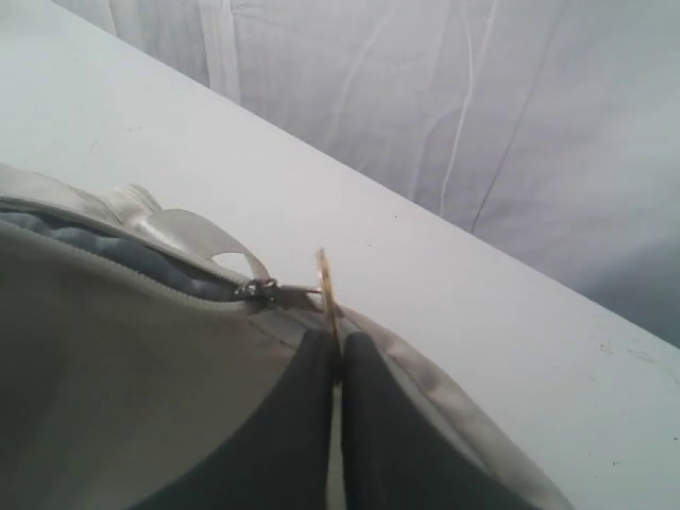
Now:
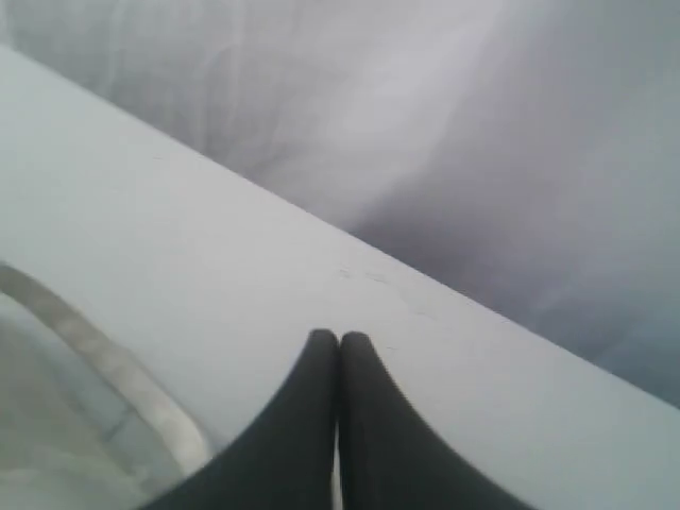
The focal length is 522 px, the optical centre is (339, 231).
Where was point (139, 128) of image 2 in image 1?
[366, 184]
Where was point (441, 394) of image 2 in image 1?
out of view
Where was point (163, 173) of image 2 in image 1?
[393, 229]
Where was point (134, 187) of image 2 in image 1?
[370, 241]
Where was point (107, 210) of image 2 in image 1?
[350, 263]
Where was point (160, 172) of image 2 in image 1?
[391, 228]
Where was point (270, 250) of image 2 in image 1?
[506, 311]
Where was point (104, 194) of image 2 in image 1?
[345, 247]
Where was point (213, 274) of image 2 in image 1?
[454, 332]
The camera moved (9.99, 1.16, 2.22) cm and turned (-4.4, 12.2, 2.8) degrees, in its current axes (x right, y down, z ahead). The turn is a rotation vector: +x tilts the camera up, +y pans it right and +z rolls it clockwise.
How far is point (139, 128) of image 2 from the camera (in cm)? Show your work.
Match in image 1: (366, 184)
Lens distortion: small
Without the rotation = (366, 184) rotated by (4.4, -12.2, -2.8) degrees = (250, 144)
Shift in x = 250 - 139 = 111 px
Pixels from centre = 250 - 339 = -89 px
Depth = (focal length * move right - pixels from centre * move ahead) / shift = (522 * 9.99 - (-89) * 2.22) / 111 = (5214.78 - (-197.58)) / 111 = 5412.36 / 111 = 48.8 cm
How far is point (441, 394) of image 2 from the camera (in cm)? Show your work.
Match in image 1: out of view, so can't triangulate
Depth ~ 37.4 cm
